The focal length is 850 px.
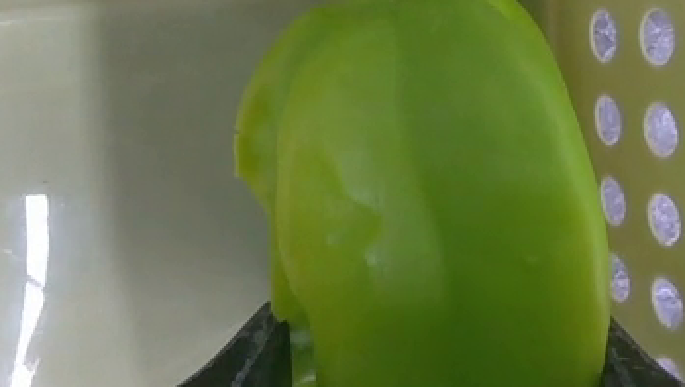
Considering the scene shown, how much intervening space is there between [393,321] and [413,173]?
1.9cm

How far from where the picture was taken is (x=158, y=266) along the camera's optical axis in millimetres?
156

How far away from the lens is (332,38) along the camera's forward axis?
113 millimetres

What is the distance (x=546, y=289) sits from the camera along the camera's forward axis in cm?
10.8

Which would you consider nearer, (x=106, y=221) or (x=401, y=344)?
(x=401, y=344)

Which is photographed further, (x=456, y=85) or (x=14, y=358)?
(x=14, y=358)

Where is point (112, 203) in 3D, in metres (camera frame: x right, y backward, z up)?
(-0.039, -0.153, -0.002)

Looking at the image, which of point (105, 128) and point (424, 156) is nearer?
point (424, 156)

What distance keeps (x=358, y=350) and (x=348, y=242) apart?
0.049 ft

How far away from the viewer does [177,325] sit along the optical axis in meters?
0.159

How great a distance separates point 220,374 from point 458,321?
1.21 inches

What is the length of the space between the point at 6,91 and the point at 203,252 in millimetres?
42

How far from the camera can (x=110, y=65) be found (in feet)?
0.488

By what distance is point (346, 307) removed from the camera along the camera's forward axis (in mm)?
111

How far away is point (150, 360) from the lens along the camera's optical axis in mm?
159

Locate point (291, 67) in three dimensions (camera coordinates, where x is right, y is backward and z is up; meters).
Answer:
(-0.007, -0.120, 0.017)

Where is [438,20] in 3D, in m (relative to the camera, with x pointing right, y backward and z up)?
(0.013, -0.112, 0.023)

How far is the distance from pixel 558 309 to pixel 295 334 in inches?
1.49

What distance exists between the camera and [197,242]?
15.7cm

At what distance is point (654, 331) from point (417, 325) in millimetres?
55

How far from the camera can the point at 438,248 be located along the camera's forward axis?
0.107 metres
